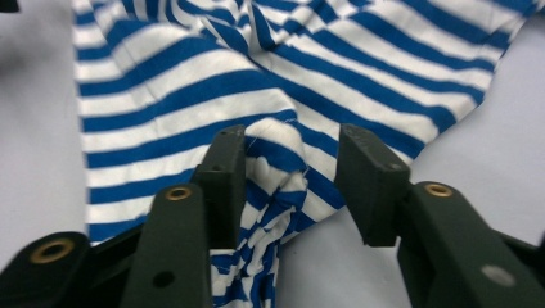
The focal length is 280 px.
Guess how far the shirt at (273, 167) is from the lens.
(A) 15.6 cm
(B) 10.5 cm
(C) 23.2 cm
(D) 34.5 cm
(B) 10.5 cm
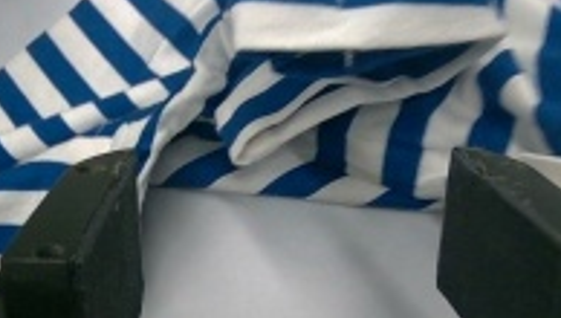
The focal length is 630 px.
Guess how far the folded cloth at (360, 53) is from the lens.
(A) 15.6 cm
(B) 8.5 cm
(A) 15.6 cm
